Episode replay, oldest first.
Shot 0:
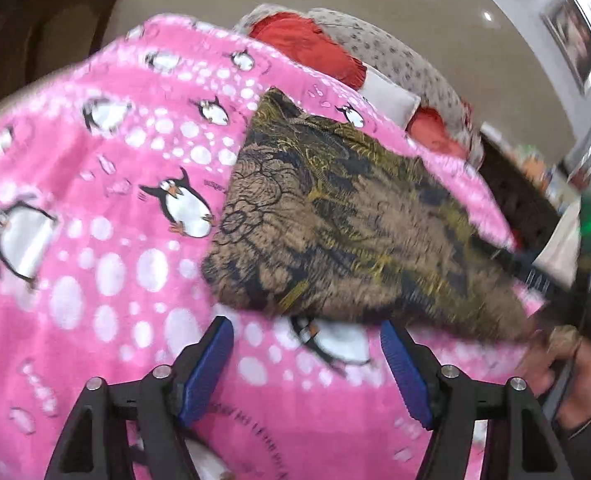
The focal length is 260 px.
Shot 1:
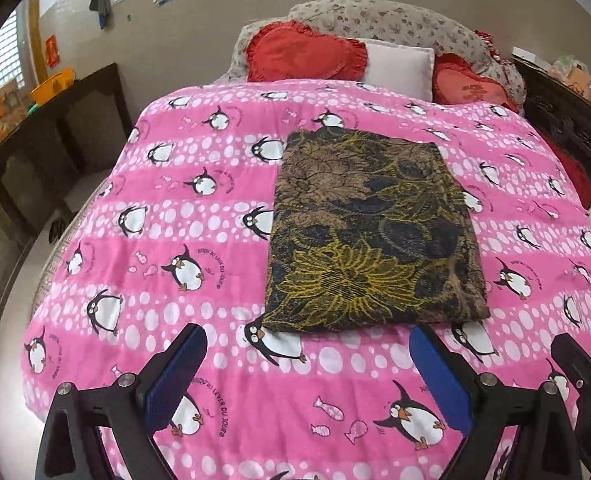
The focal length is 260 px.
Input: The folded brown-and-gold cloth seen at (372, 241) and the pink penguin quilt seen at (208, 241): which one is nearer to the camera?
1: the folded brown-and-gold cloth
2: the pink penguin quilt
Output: 1: the folded brown-and-gold cloth
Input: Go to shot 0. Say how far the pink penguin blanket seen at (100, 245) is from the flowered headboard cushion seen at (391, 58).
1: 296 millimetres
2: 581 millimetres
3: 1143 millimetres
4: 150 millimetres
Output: 3: 1143 millimetres
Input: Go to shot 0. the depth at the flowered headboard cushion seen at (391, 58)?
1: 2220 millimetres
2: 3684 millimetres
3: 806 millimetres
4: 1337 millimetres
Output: 3: 806 millimetres
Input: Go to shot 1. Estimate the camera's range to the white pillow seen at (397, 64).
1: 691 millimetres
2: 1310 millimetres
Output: 1: 691 millimetres
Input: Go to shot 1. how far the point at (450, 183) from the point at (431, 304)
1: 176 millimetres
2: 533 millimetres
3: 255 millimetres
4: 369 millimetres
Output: 1: 176 millimetres
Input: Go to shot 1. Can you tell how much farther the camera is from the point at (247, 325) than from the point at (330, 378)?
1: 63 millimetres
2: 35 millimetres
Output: 2: 35 millimetres
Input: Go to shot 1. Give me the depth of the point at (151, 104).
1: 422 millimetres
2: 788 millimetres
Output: 1: 422 millimetres
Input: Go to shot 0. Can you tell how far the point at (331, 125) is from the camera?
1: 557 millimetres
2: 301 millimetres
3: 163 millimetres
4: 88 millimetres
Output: 2: 301 millimetres
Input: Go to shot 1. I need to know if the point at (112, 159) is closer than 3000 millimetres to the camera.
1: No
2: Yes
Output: 2: Yes
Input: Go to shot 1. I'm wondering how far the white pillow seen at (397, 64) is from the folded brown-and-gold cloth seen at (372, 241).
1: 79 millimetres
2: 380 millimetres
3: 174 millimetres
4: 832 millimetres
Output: 4: 832 millimetres
